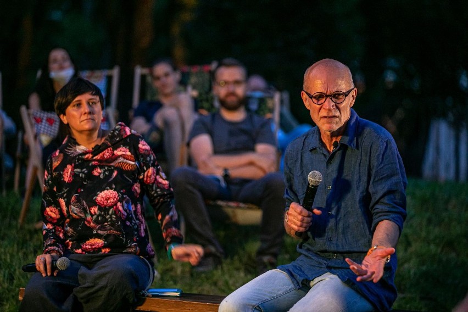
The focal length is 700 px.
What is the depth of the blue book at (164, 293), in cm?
375.6
